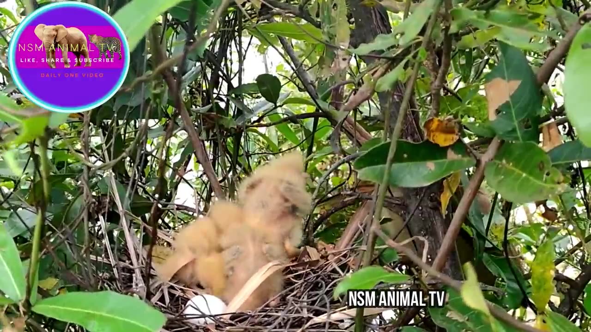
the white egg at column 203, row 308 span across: 2.7 cm.
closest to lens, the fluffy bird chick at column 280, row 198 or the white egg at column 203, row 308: The white egg.
